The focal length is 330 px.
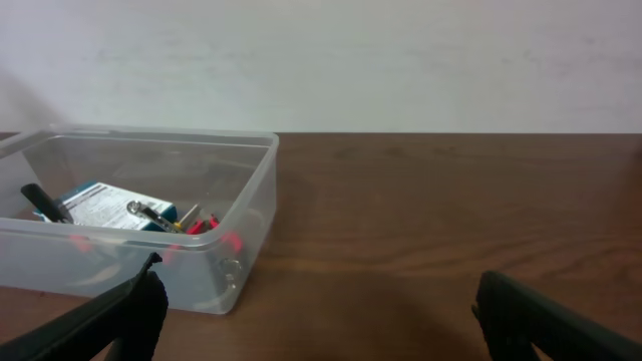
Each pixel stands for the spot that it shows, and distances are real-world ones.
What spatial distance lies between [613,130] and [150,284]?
2.527ft

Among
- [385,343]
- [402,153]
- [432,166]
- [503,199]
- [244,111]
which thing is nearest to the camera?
[385,343]

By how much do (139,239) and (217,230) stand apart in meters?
0.055

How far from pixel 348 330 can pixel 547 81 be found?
53.9cm

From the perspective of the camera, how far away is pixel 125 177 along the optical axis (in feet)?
1.425

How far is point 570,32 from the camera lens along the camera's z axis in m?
0.502

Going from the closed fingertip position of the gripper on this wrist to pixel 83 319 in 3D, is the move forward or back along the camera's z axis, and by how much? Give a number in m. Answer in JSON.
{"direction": "back", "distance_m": 0.029}

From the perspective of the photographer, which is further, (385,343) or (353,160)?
(353,160)

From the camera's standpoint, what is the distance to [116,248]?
0.242 meters

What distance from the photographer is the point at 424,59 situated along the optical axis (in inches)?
21.14

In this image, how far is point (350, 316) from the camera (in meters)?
0.278

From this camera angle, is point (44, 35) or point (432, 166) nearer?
point (432, 166)

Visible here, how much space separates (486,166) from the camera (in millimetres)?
493

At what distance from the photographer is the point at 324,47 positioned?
535 mm

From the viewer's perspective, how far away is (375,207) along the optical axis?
16.20 inches

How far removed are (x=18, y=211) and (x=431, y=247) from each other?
46.0 centimetres

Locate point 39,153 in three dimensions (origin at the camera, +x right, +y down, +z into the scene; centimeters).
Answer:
(-34.0, -3.1, 39.4)

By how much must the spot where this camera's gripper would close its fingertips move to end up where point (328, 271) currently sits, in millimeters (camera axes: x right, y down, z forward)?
(11, 56, 227)

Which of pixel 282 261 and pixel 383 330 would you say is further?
pixel 282 261

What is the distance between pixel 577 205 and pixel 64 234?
541 millimetres

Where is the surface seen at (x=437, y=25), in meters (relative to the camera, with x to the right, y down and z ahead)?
(0.188, -0.241, 0.508)

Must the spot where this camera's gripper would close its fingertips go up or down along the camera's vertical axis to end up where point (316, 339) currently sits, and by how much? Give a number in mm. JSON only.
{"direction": "down", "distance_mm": 94}

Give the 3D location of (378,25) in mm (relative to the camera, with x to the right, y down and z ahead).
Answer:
(96, -243, 512)

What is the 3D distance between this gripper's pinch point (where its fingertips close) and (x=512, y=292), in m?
0.051

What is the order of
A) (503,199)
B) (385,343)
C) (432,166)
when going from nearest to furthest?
1. (385,343)
2. (503,199)
3. (432,166)

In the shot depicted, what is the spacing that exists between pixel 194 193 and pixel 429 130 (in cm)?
42.4

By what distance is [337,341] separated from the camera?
25.9cm
